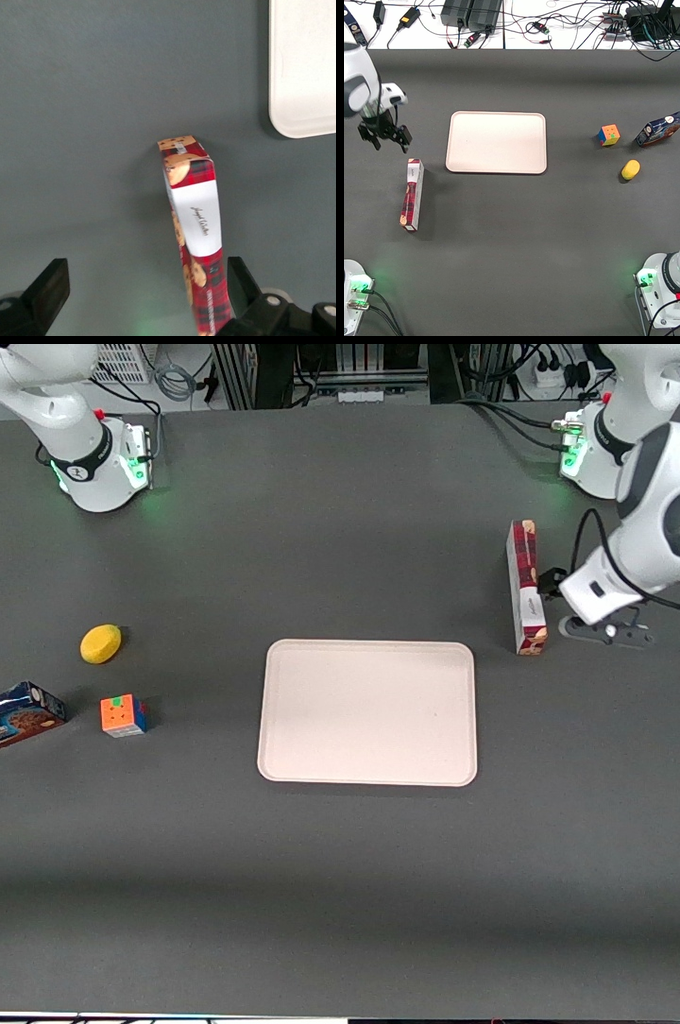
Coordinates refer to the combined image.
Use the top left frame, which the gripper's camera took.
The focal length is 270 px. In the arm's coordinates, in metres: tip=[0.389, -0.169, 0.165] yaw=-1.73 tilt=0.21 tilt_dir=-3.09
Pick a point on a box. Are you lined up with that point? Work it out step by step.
Box: pixel (196, 216)
Going straight down, the gripper lands at: (147, 165)
Offset right in the picture ≈ 0.043 m
Offset up in the picture ≈ -0.013 m
Picture right, in the arm's axes = (cos(yaw), sin(yaw)) = (cos(-1.73), sin(-1.73)) = (-0.159, -0.987)
Picture up, in the arm's axes = (-sin(yaw), cos(yaw)) = (0.987, -0.159)
Move = offset right * picture right + offset up * picture up = 0.043 * (-0.159, -0.987) + (-0.013) * (0.987, -0.159) = (-0.020, -0.040) m
Target = tip + move = (0.389, -0.169) + (-0.020, -0.040) = (0.369, -0.209) m
Distance to move = sqrt((-0.020)^2 + (-0.040)^2) = 0.045 m
Lined up (within 0.02 m)? 0.045 >= 0.02, so no
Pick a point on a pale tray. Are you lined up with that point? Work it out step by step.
Pale tray: pixel (330, 61)
Going straight down, the gripper lands at: (147, 165)
Offset right in the picture ≈ 0.193 m
Offset up in the picture ≈ 0.111 m
Picture right, in the arm's axes = (cos(yaw), sin(yaw)) = (cos(-1.73), sin(-1.73)) = (-0.159, -0.987)
Picture up, in the arm's axes = (-sin(yaw), cos(yaw)) = (0.987, -0.159)
Move = offset right * picture right + offset up * picture up = 0.193 * (-0.159, -0.987) + 0.111 * (0.987, -0.159) = (0.079, -0.208) m
Target = tip + move = (0.389, -0.169) + (0.079, -0.208) = (0.468, -0.377) m
Distance to move = sqrt(0.079^2 + (-0.208)^2) = 0.222 m
Lined up (within 0.02 m)? 0.222 >= 0.02, so no
